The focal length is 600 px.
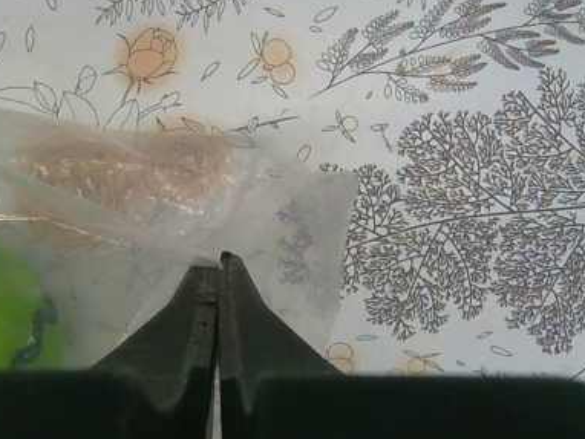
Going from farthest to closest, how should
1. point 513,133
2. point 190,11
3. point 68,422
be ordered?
point 513,133 > point 190,11 > point 68,422

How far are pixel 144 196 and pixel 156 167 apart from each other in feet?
0.038

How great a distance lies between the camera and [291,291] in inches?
8.99

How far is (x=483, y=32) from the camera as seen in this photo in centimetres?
22.0

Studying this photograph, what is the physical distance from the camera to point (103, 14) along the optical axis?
20.1cm

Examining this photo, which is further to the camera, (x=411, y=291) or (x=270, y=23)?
(x=411, y=291)

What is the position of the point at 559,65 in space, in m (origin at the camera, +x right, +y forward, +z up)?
(0.096, 0.226, 0.056)

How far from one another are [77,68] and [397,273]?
0.139 metres

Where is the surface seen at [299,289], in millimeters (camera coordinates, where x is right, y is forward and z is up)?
(2, 229, -26)

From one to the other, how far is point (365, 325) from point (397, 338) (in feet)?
0.045

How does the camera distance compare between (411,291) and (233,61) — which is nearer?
(233,61)

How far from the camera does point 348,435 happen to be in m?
0.033

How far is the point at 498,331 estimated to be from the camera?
0.242 metres

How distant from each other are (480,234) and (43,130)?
0.165 m

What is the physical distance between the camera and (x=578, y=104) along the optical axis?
0.229 m

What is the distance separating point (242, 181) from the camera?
0.219 m

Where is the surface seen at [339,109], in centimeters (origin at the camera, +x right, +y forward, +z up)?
(1.6, 21.8, 4.0)

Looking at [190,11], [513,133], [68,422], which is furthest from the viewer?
[513,133]

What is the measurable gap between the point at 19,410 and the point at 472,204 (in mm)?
216

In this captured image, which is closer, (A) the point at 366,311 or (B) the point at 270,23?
(B) the point at 270,23

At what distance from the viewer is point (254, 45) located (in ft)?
0.690

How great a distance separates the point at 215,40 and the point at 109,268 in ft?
0.309

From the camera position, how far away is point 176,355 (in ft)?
0.281
